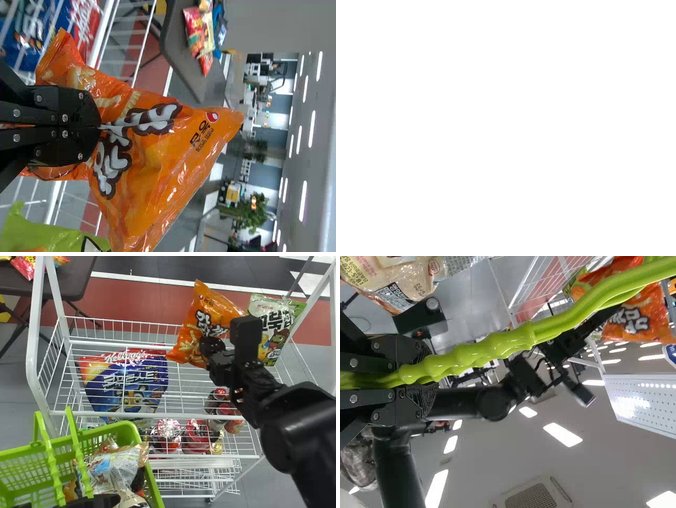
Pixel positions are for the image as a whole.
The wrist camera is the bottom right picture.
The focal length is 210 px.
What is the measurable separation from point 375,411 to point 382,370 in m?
0.028

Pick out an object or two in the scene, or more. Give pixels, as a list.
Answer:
- green handles [497,347]

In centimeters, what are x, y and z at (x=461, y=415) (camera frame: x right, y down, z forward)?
(-9.3, 7.1, 41.1)

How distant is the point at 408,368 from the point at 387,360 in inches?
0.62

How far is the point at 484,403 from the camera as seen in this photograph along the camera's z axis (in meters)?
0.401

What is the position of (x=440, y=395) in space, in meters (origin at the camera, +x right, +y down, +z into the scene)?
(-0.131, 0.031, 0.404)

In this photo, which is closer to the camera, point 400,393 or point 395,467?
point 400,393

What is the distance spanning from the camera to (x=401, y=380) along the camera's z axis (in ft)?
0.459

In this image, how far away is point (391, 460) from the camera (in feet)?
1.338

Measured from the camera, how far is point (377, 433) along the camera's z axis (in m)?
0.394

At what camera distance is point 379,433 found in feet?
1.291

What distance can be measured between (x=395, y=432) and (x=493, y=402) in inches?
7.94

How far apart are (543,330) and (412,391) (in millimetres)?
105

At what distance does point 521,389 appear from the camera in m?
0.419

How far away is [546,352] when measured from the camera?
410mm

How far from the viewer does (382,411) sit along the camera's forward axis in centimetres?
13.1

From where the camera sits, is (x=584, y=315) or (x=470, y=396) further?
(x=470, y=396)
